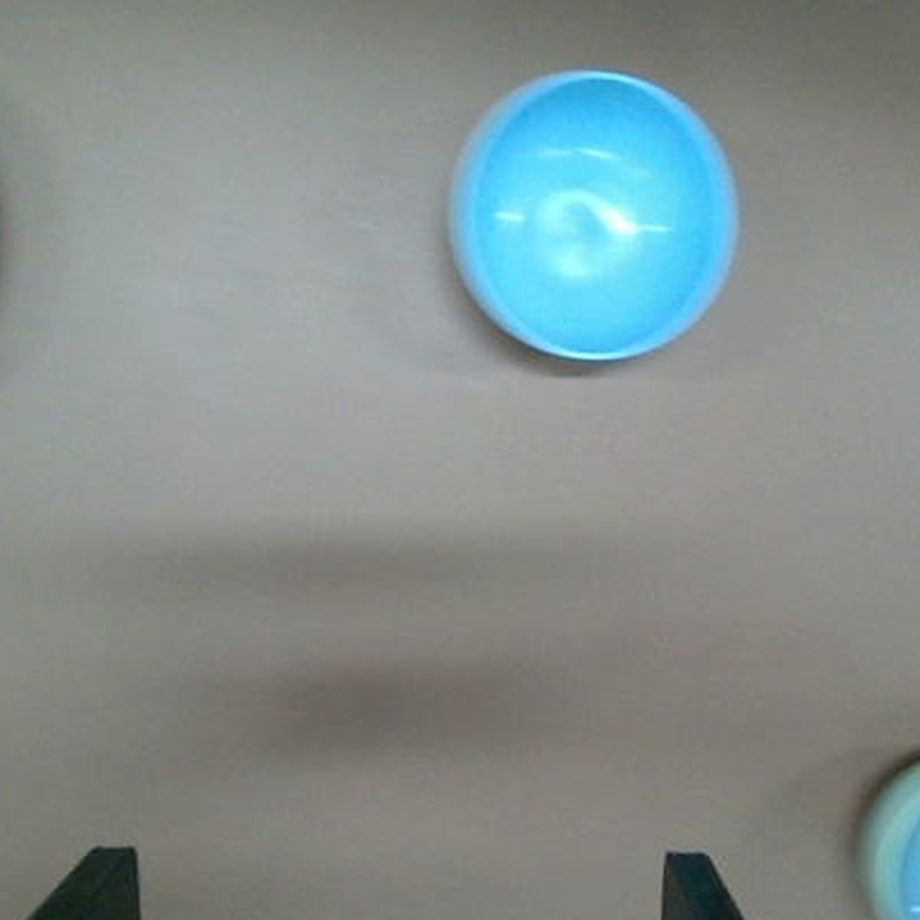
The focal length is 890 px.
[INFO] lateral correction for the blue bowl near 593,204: right
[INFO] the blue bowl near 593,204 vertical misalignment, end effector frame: 21.2 centimeters up
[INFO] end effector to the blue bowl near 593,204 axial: 32.9 centimeters
